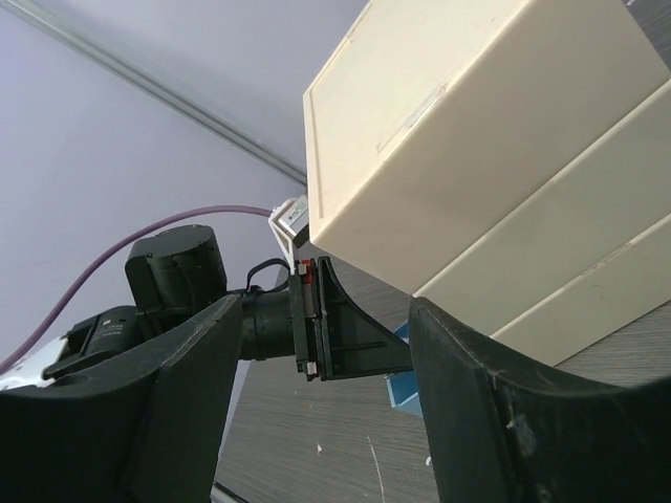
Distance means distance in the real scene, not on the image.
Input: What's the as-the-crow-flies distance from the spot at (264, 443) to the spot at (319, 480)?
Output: The direct distance between the spot at (264, 443) and the spot at (319, 480) works out to 17.4 centimeters.
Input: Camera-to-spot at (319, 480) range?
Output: The camera sees the spot at (319, 480) at a depth of 50.9 centimeters.
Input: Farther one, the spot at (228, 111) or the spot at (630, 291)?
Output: For the spot at (228, 111) versus the spot at (630, 291), the deeper object is the spot at (228, 111).
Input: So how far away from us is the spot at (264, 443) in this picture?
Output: The spot at (264, 443) appears at a camera distance of 65.6 centimeters.
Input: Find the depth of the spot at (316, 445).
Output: Seen from the camera, the spot at (316, 445) lies at a depth of 54.5 centimeters.
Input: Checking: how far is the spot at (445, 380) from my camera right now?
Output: Relative to the camera, the spot at (445, 380) sits at a depth of 10.3 centimeters.
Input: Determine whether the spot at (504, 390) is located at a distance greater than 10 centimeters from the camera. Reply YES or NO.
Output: NO
